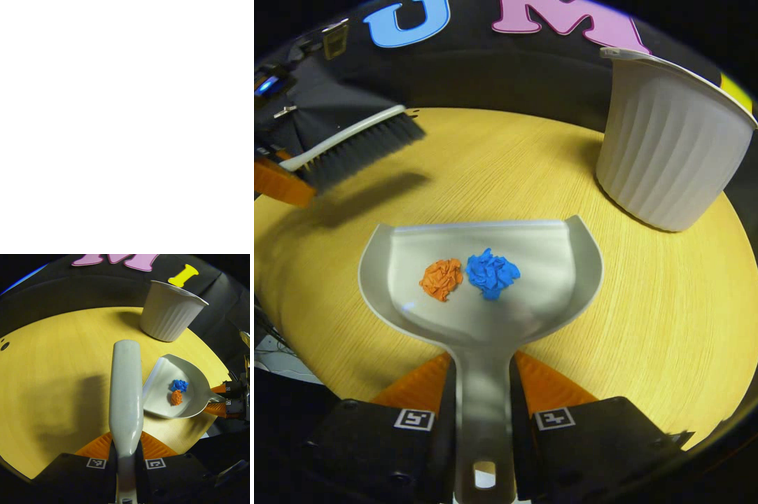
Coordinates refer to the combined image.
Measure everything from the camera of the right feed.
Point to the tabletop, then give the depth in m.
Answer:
(663, 322), 0.174 m

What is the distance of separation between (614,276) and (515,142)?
32.5 cm

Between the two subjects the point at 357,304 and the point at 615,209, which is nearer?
the point at 357,304

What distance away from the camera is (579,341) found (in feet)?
0.55

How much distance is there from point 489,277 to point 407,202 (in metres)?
0.18

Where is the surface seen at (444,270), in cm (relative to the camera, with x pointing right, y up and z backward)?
(-5.2, -1.9, -18.4)

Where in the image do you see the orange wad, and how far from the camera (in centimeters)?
[442, 277], 18.2 centimeters

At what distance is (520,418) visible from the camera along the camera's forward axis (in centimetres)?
6.8

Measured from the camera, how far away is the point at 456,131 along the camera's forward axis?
0.41m

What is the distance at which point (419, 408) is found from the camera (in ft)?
0.23

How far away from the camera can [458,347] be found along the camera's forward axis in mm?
121

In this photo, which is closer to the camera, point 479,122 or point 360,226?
point 360,226

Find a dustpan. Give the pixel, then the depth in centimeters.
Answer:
[536, 280], 19.0 centimeters

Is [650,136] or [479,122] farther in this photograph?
[479,122]

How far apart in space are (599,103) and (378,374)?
2.117 ft

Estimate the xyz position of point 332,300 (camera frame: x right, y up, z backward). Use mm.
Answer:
(-185, -59, -181)

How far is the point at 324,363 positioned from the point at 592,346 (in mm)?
254

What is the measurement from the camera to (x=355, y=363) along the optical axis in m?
0.14

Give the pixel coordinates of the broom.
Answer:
(358, 148)

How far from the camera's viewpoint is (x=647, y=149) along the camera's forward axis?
6.58 inches

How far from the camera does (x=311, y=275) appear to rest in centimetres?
19.8
